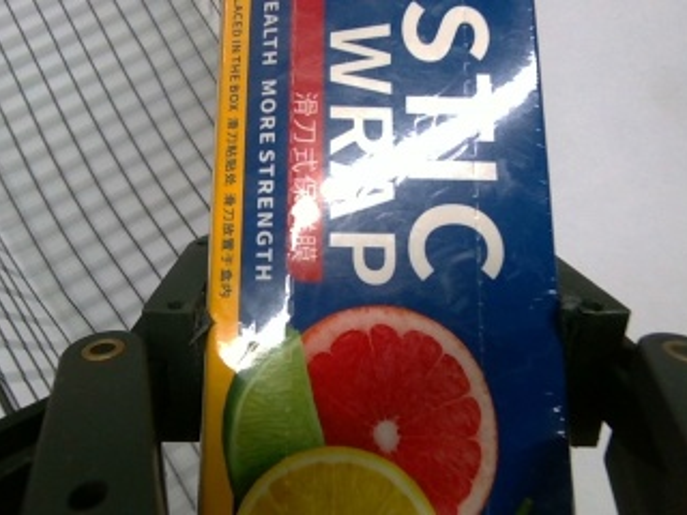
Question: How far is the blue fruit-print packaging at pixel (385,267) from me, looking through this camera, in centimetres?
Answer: 7.6 centimetres

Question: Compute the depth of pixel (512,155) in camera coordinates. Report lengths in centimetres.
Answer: 8.0 centimetres

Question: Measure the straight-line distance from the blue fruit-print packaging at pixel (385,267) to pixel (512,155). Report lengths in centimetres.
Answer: 2.9 centimetres

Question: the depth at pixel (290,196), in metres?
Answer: 0.077 metres

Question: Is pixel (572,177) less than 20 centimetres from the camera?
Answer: No

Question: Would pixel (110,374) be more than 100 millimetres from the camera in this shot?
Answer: No

